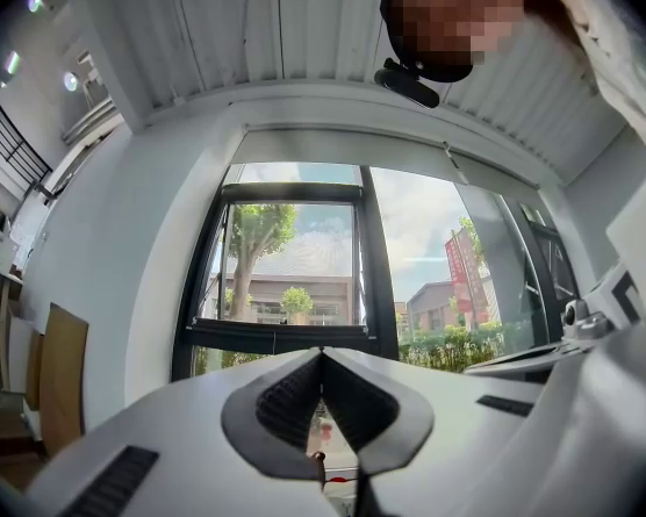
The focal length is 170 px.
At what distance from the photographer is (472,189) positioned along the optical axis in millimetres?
1119

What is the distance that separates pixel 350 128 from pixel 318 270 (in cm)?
116.6

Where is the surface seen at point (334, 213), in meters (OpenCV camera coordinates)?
(0.066, -0.270, 1.022)

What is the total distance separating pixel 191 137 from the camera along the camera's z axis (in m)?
0.790

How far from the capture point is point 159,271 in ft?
1.727

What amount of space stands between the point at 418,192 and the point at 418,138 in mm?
624

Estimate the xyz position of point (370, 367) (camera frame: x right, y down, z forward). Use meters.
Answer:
(0.025, 0.057, 0.081)

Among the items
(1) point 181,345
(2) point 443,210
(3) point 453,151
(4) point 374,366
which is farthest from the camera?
(3) point 453,151

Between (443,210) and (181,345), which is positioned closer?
(181,345)

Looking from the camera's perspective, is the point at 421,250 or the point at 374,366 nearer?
the point at 374,366

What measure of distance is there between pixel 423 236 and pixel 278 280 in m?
0.843

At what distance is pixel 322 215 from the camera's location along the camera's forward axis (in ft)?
3.315

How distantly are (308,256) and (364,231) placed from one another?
0.315 m

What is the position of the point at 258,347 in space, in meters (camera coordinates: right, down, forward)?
(-0.258, 0.362, 0.633)

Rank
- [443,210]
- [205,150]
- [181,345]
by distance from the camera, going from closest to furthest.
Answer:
[181,345], [205,150], [443,210]

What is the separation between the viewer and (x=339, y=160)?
103.9 cm

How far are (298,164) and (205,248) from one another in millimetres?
802

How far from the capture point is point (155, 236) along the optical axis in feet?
1.663

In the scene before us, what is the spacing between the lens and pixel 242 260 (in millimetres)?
881

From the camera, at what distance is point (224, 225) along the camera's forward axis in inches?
37.42

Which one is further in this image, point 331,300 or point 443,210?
point 443,210

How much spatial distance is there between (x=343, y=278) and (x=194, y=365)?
0.866m

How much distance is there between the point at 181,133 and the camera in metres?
0.824
